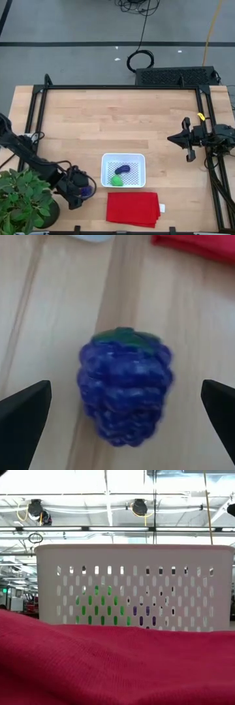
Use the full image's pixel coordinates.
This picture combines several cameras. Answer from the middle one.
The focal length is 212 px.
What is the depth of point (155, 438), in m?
0.137
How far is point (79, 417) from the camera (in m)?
0.126
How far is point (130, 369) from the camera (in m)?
0.089
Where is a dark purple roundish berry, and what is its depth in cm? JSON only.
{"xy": [125, 385], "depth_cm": 9.0}
